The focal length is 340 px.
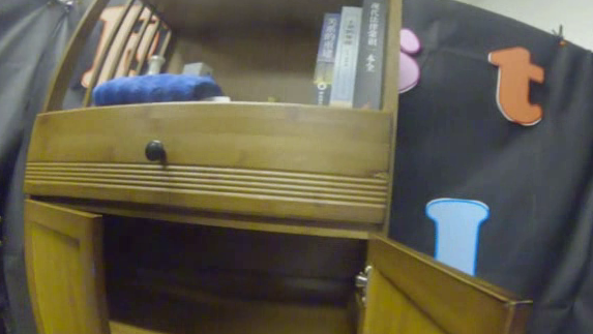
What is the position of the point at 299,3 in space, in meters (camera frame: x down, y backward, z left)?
(-0.431, -0.685, 0.010)

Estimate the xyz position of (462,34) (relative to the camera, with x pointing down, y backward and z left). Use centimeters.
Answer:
(-45.5, -80.2, -44.5)

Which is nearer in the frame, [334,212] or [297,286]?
[334,212]

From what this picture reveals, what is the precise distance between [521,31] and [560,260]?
31.76 inches

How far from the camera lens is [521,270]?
657mm

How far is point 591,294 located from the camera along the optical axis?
568mm

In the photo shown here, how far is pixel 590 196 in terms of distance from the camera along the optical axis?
0.664 meters

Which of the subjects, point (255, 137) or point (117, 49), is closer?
point (255, 137)

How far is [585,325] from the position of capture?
54.3 centimetres

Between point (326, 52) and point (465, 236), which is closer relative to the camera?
point (326, 52)

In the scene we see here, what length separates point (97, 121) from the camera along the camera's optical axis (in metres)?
0.401

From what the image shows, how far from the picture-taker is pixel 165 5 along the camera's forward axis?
2.352ft

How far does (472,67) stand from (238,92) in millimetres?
608

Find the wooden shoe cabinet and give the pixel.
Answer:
[206, 149]

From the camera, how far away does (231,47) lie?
2.631ft

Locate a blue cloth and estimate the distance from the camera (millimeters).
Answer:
[154,89], 428 millimeters

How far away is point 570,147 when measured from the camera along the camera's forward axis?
0.693 meters

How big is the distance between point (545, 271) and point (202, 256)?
88.3cm

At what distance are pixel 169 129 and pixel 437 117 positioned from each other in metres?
0.622
